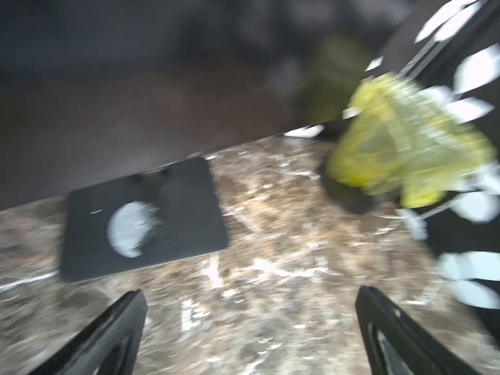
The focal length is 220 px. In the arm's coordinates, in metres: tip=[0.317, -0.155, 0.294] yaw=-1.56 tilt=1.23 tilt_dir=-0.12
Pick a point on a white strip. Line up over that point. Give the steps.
White strip: pixel (52, 274)
Where the gripper would land: (175, 357)
Error right in the image ≈ -0.181 m
Error up in the image ≈ 0.079 m
Image right, in the arm's axes = (cos(yaw), sin(yaw)) = (cos(-1.56), sin(-1.56)) = (0.011, -1.000)
Image up, in the arm's axes = (-sin(yaw), cos(yaw)) = (1.000, 0.011)
Move = error right × image right + error up × image up = -0.181 × (0.011, -1.000) + 0.079 × (1.000, 0.011) = (0.077, 0.182) m
Goal = tip + move = (0.317, -0.155) + (0.077, 0.182) = (0.394, 0.027) m
Length of the move = √(0.077² + 0.182²) = 0.198 m
Lined up already (within 0.02 m)? 0.198 ≥ 0.02, so no
